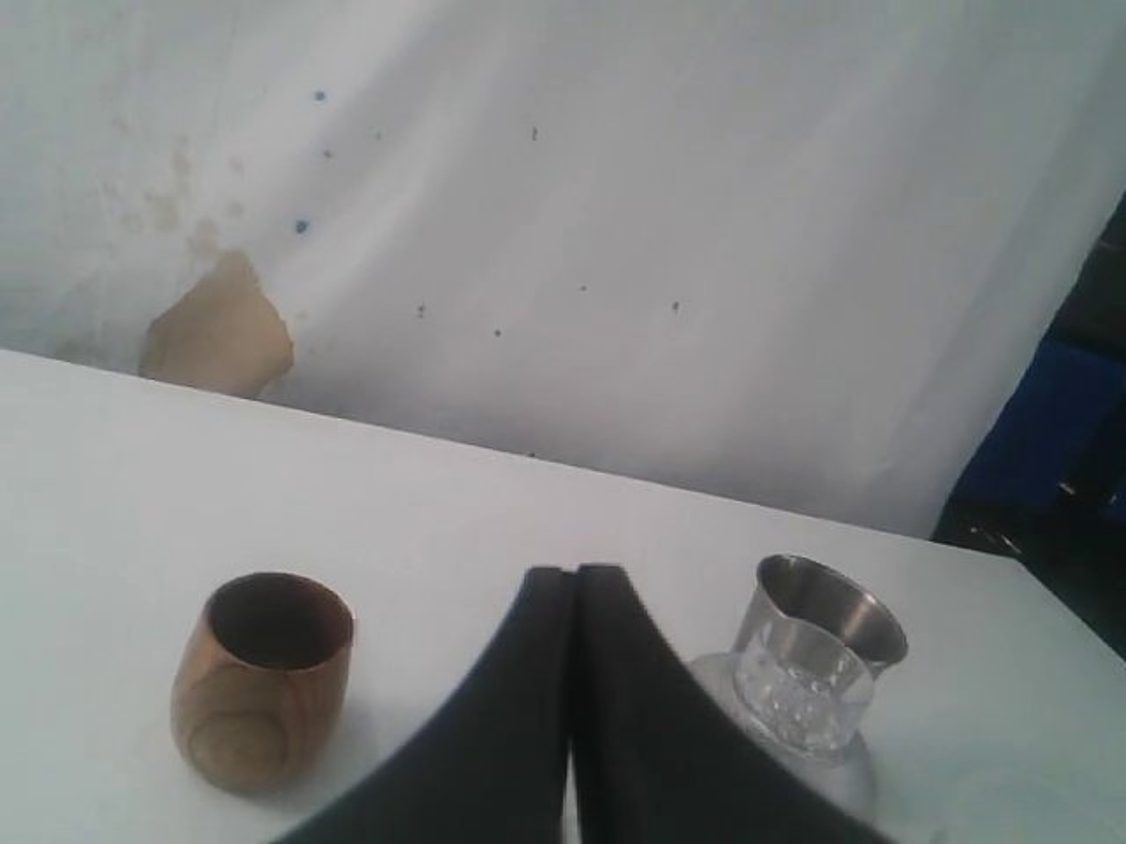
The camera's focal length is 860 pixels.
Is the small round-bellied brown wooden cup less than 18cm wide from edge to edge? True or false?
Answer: true
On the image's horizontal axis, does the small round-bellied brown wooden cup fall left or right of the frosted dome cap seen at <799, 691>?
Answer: left
